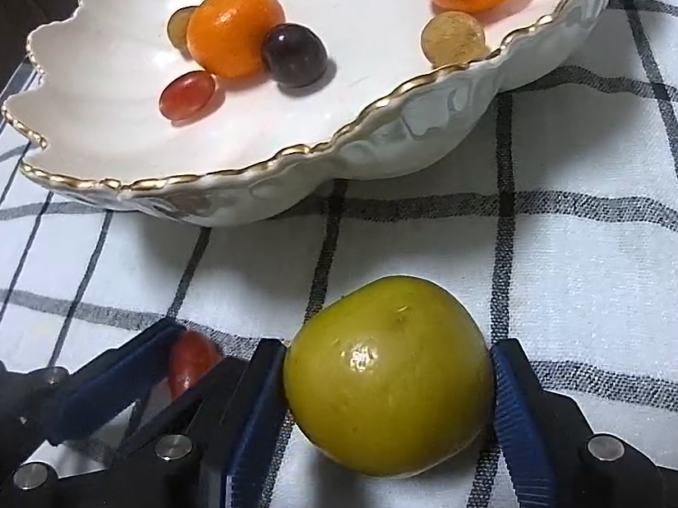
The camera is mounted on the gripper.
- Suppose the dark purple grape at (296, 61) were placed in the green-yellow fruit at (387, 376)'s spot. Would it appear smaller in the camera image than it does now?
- No
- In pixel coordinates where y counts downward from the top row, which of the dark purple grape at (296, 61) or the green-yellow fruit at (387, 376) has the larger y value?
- The green-yellow fruit
